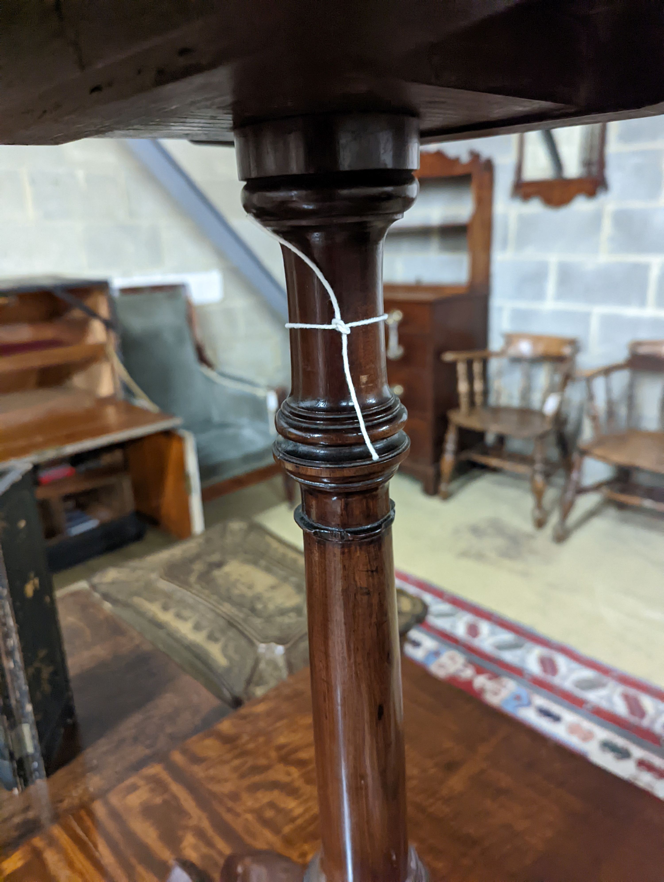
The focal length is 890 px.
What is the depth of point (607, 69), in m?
1.596
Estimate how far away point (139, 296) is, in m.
4.024
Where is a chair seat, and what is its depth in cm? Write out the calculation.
Pixel: (502, 421)
Endpoints: (447, 415), (550, 425)
Span in the image = √((550 - 447)² + (425 - 415)²) = 103 px
Physical span ≈ 46.0 cm
Distance = focal length · physical span / span in the image = 890 · 46.0 / 103 = 397.5 cm
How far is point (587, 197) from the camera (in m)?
3.850
